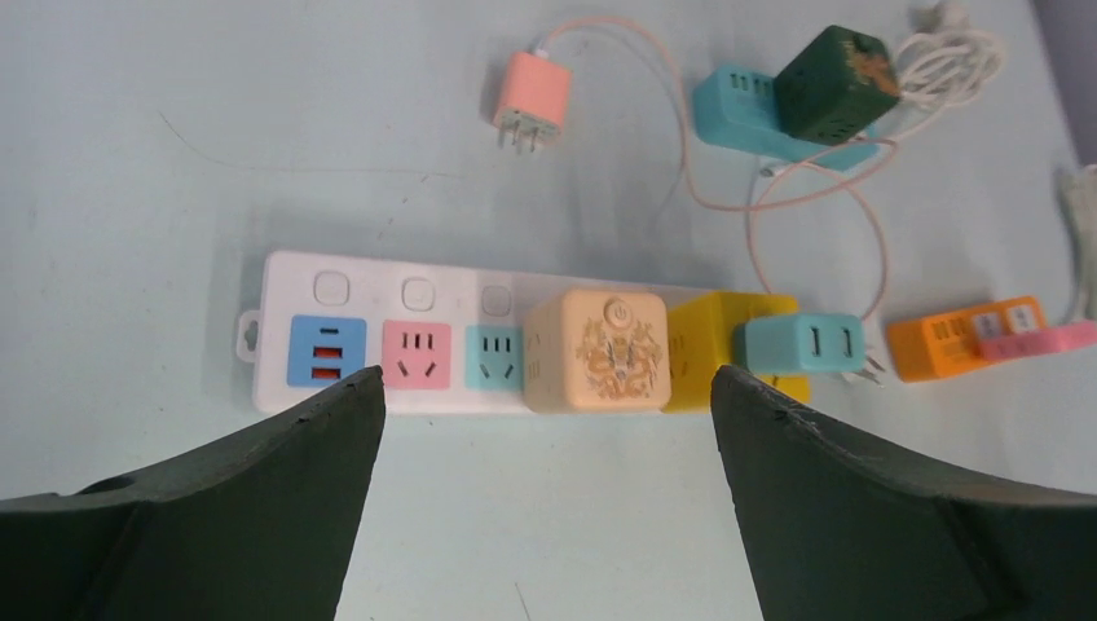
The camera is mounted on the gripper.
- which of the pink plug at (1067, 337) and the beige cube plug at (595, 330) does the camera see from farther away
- The pink plug
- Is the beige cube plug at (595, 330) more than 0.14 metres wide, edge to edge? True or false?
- False
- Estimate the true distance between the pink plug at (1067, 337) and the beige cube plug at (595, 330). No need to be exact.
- Around 15 inches
